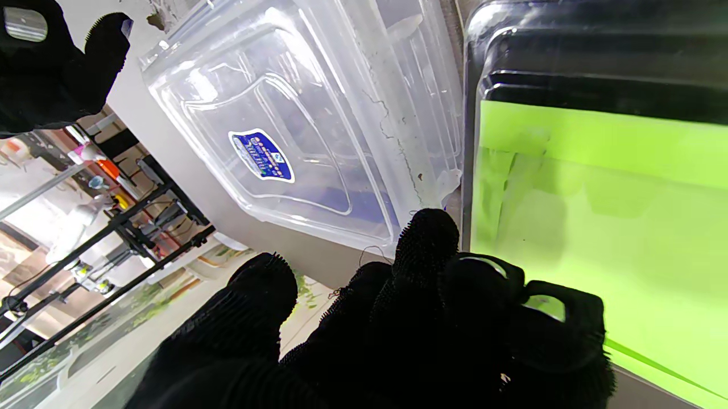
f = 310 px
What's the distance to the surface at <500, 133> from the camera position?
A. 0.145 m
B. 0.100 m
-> B
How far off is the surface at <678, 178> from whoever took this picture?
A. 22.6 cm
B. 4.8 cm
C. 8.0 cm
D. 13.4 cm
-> C
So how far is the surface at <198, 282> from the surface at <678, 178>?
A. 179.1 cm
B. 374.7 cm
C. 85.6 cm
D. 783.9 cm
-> C
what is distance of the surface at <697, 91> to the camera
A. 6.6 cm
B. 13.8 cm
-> A
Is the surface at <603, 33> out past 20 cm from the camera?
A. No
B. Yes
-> A
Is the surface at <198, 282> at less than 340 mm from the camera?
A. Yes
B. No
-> B
